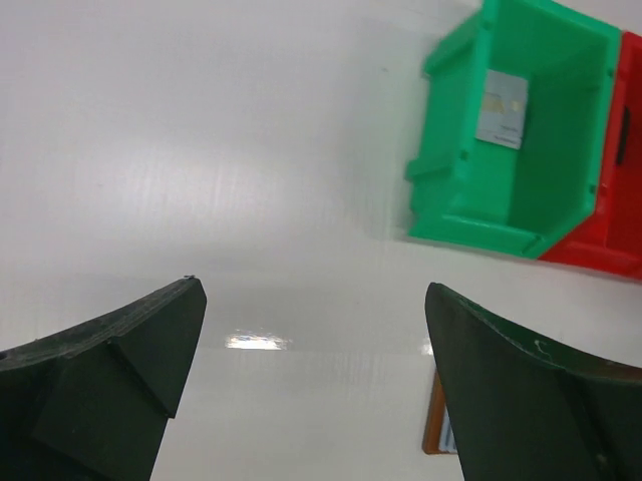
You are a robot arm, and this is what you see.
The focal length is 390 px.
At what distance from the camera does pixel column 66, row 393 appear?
0.073 m
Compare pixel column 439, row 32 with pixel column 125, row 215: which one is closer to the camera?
pixel column 125, row 215
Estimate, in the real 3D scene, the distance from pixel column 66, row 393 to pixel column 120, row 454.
0.029 m
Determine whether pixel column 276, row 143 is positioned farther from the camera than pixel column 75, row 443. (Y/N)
Y
